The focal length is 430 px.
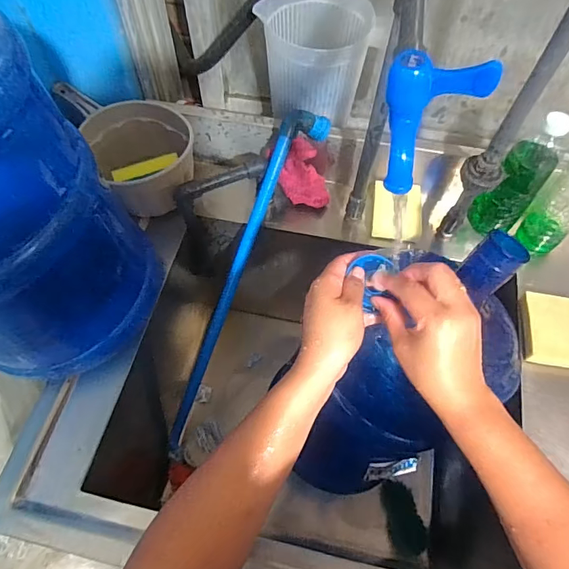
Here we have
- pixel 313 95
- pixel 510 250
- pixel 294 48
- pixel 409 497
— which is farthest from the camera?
pixel 409 497

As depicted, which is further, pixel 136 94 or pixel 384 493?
pixel 384 493

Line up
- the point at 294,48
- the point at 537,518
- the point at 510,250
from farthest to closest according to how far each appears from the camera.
the point at 294,48
the point at 510,250
the point at 537,518

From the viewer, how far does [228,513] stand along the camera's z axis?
33.0cm

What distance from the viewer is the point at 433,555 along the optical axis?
0.759 metres

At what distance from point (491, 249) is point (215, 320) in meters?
0.434

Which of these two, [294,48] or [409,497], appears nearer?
[294,48]

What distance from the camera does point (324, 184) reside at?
0.723 metres

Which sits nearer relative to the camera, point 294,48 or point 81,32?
point 294,48

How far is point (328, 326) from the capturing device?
1.209ft

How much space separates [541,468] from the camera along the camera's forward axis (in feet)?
1.093

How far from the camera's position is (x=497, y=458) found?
0.341 metres

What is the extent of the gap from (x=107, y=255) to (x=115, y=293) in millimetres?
59

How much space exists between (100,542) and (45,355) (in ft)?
0.750

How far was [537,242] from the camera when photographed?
646 millimetres

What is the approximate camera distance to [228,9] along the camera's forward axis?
2.174 ft

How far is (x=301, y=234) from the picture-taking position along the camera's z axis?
0.725 meters

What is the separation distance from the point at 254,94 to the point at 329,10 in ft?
0.703

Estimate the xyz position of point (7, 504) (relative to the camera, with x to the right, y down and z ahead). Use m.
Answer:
(-0.326, 0.259, 0.504)

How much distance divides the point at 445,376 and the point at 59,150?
395 millimetres

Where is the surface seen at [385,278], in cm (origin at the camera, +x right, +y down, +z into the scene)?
(9.2, -0.6, 39.1)

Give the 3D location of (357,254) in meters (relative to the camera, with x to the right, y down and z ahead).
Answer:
(0.073, -0.030, 0.427)

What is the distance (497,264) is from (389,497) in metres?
0.544
